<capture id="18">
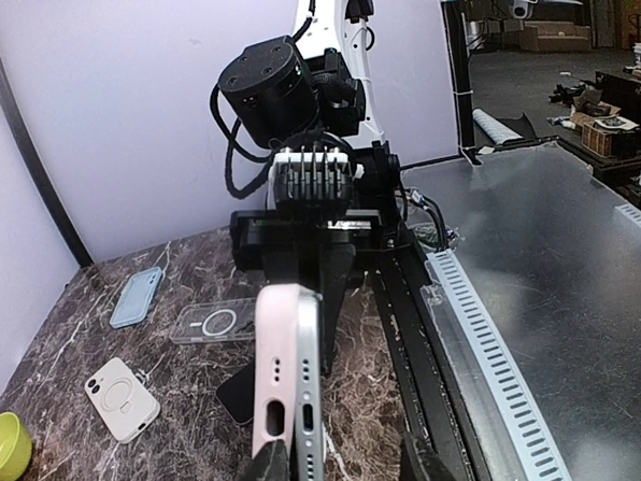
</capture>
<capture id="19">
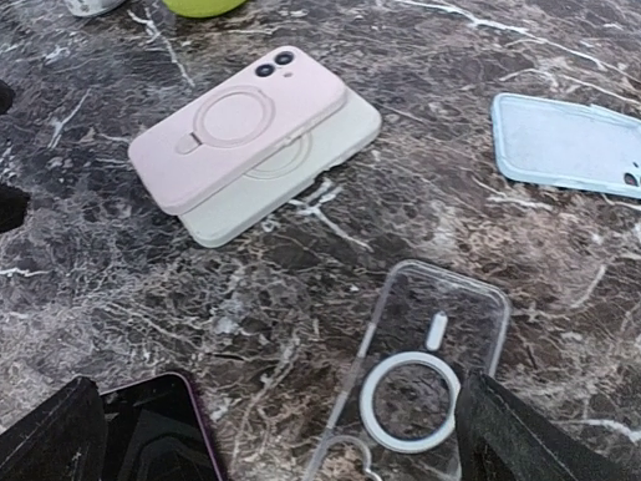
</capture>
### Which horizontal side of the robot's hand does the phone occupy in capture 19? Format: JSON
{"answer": "left"}

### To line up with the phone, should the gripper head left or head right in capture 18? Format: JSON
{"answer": "left"}

